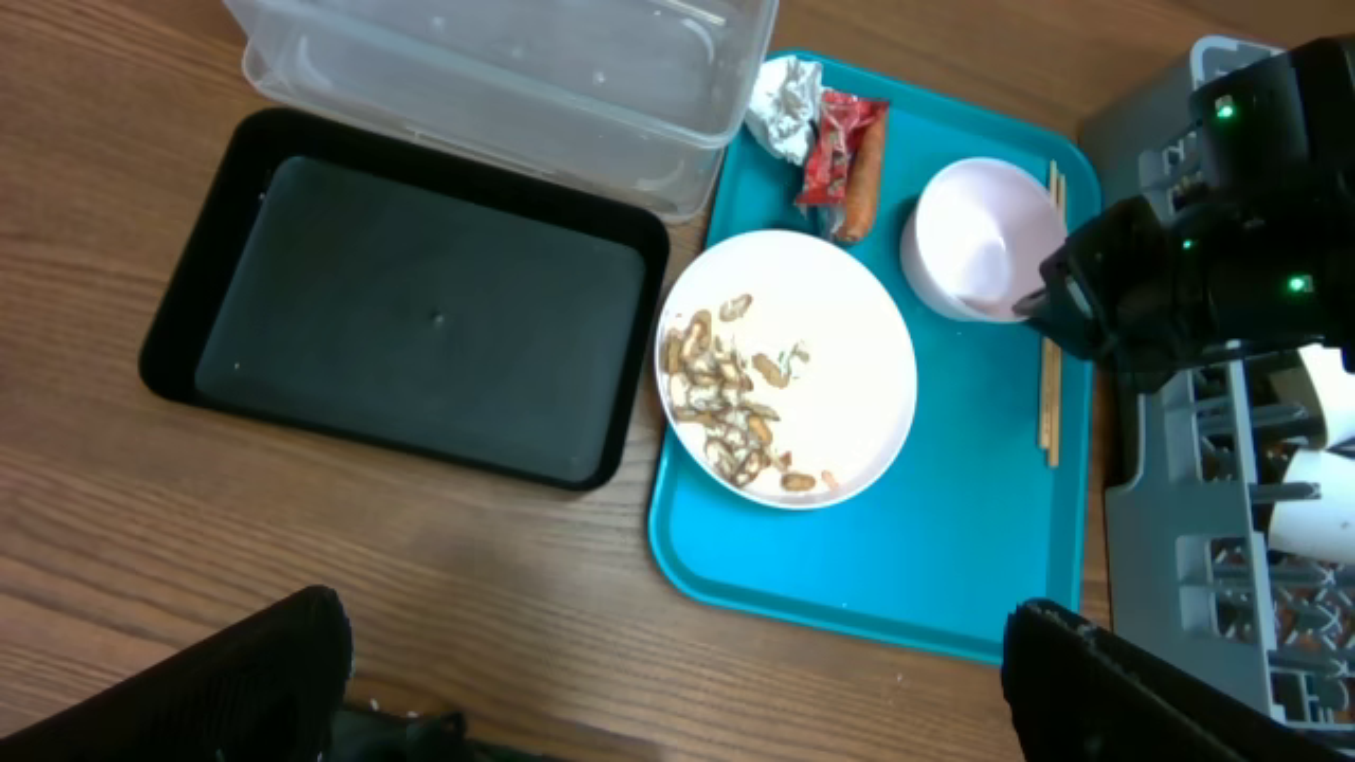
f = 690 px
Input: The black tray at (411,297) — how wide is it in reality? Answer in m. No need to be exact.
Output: approximately 0.19 m
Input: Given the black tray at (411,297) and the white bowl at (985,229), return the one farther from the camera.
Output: the white bowl
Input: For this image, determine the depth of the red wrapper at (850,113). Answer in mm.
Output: approximately 502 mm
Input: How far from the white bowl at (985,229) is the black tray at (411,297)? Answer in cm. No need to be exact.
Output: approximately 42 cm
